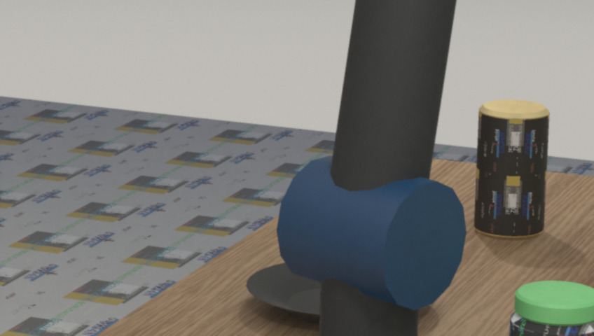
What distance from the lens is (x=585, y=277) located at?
1.949m

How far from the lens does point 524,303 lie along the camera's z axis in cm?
152.4

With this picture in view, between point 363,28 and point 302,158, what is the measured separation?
468.8cm

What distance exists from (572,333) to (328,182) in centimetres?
19.7

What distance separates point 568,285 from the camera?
5.109 feet

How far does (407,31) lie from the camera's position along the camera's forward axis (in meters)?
1.478

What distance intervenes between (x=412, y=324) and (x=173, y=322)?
33.3 centimetres

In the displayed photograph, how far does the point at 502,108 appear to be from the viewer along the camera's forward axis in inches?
80.52

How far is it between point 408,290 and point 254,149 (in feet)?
15.698

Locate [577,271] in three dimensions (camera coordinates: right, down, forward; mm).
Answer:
(251, 92, 1967)

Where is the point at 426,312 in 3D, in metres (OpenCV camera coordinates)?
(0.109, 0.121, 1.843)

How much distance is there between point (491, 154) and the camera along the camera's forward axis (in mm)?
2042

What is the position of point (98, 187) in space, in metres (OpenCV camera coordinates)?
(-0.526, 0.051, 5.831)

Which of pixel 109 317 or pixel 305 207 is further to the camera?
pixel 109 317

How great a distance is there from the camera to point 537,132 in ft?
6.678

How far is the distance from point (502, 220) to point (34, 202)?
372.1 centimetres

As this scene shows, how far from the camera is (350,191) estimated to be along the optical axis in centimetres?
149.6

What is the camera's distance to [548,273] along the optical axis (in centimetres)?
195.9

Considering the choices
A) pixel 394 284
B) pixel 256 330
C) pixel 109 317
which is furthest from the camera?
pixel 109 317

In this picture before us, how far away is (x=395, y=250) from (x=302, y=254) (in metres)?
0.077

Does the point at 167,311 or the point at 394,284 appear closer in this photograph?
the point at 394,284

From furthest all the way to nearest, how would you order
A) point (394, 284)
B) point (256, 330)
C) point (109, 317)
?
point (109, 317)
point (256, 330)
point (394, 284)
